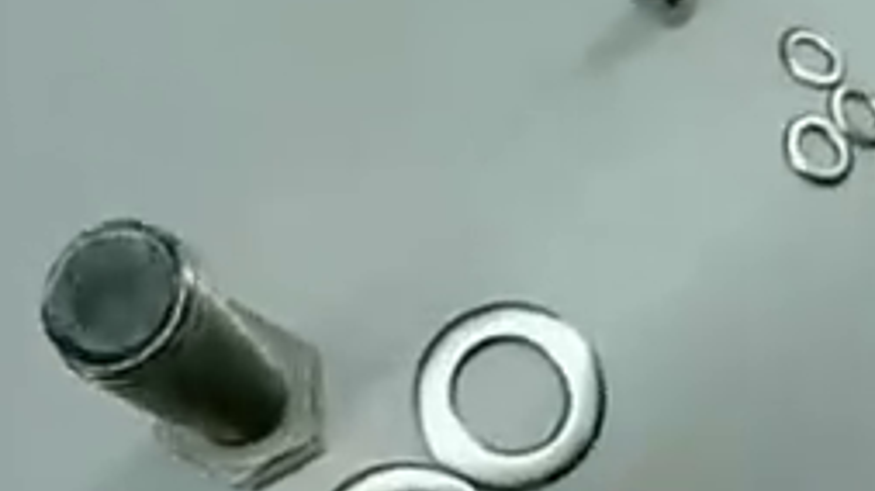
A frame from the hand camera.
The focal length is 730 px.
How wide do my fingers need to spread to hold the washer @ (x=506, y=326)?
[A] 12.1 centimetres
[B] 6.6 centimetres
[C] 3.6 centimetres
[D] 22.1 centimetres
C
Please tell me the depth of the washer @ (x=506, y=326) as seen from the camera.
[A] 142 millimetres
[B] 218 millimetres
A
